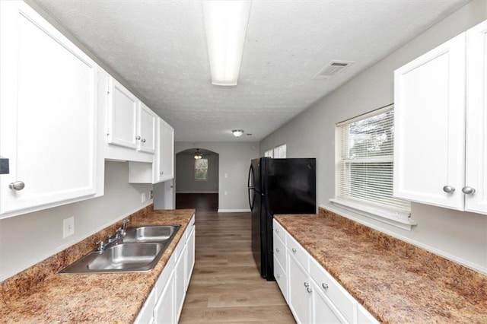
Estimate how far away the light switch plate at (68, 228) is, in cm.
143.7
